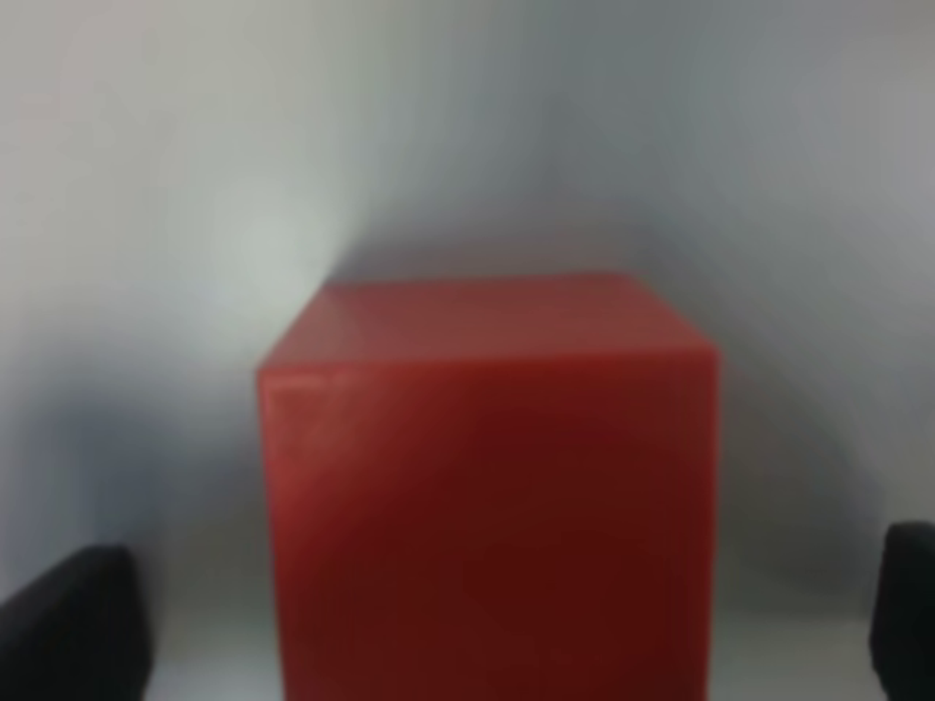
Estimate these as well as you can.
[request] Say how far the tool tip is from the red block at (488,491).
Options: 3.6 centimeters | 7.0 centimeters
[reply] 3.6 centimeters
